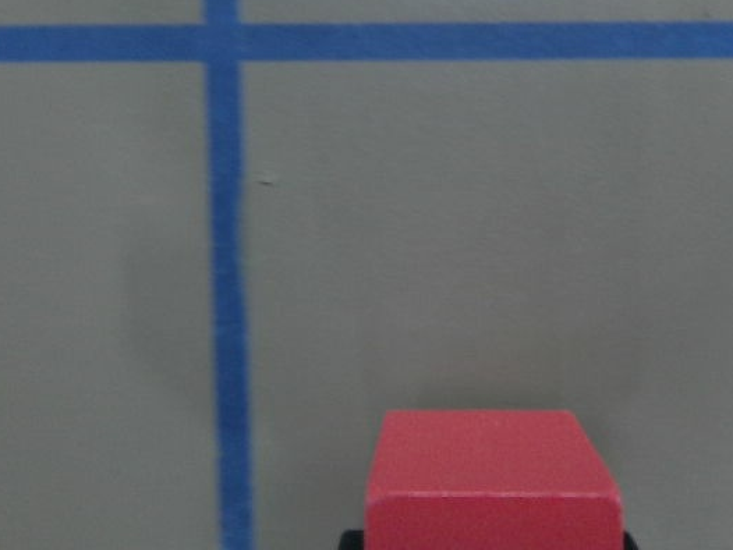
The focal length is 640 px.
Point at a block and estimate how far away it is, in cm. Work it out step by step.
Location: (463, 479)
Endpoints: (369, 480), (613, 480)
Apparent size = 613 - 369 = 244 px
True size ~ 5.0 cm
Distance = focal length * true size / apparent size = 640 * 5.0 / 244 = 13.1 cm
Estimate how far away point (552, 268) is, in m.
0.183
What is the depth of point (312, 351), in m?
0.185
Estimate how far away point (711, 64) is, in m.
0.180
